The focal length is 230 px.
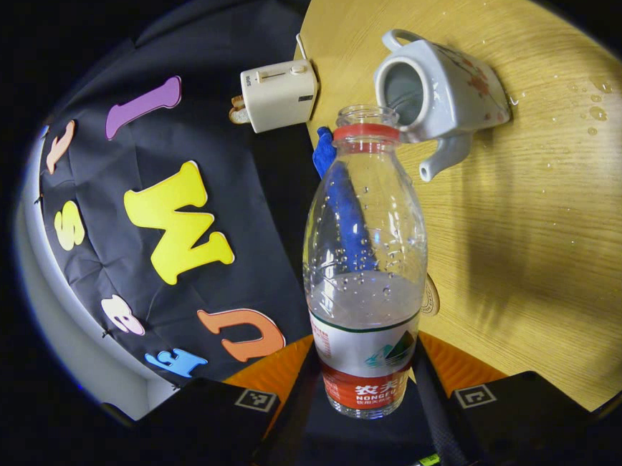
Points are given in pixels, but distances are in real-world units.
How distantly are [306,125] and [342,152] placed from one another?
0.617 meters

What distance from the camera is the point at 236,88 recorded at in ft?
1.854

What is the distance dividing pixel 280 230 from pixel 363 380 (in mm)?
583

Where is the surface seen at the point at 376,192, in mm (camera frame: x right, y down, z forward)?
(25, -18, 86)

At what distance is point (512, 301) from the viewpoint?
12.3 cm

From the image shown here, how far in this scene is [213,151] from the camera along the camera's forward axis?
594mm

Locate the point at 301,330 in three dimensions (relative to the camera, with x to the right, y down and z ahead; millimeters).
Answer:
(-49, 381, 736)

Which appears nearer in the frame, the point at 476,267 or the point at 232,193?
the point at 476,267

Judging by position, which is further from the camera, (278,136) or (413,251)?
(278,136)

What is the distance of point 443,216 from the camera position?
19.2cm

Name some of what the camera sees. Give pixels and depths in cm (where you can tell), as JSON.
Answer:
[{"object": "light wooden table", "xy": [577, 252]}, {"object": "cream two-slot toaster", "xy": [279, 95], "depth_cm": 36.9}, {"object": "folded blue cloth", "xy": [325, 148]}, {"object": "round pale coaster", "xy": [428, 297]}, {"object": "red neck ring", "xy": [367, 131]}]

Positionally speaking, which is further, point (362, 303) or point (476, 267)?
point (476, 267)

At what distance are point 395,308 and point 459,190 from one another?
138 mm

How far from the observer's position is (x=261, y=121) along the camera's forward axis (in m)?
0.433

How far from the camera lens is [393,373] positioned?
0.299ft

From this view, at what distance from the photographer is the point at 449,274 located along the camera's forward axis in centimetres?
20.7

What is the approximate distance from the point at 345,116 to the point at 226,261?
65.0 centimetres

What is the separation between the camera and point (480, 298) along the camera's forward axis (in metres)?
0.164
